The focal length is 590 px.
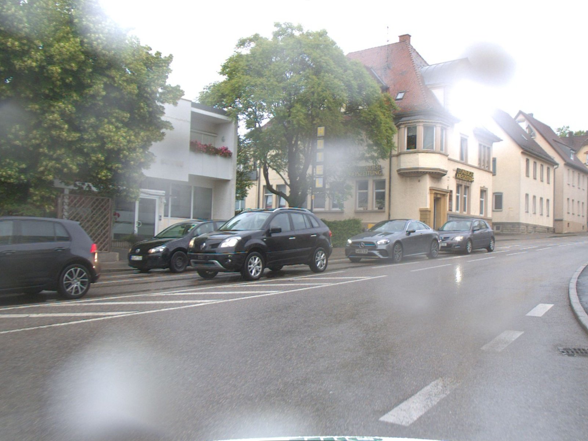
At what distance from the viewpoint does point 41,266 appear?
1026 cm

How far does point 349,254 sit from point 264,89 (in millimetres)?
14920

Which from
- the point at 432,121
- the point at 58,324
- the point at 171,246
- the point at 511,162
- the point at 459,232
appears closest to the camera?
the point at 58,324

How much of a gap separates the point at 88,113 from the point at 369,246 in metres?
10.1

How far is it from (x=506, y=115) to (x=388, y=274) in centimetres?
4990

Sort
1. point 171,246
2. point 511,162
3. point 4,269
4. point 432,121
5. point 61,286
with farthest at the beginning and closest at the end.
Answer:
point 511,162 → point 432,121 → point 171,246 → point 61,286 → point 4,269

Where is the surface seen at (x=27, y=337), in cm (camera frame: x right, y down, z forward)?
(-310, 130, 697)

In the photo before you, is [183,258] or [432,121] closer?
[183,258]

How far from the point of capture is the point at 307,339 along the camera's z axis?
281 inches

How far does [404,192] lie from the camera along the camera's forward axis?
1546 inches

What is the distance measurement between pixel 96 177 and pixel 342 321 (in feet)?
55.6

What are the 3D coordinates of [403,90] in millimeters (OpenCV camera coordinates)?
(7644, -8602, 41146)

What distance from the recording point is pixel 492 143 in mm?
46700

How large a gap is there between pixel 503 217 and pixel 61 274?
47.9 metres

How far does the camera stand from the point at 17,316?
8327 mm

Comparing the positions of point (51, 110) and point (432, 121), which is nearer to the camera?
point (51, 110)

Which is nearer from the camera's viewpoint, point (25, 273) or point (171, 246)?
point (25, 273)

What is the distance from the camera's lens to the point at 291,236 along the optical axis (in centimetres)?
1522

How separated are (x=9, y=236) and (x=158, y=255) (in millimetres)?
6753

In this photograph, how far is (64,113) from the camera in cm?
1842

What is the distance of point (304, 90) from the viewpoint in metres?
30.9

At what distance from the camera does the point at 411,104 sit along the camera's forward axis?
39392 mm

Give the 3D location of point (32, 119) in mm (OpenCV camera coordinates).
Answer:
(-8024, -2945, 18333)
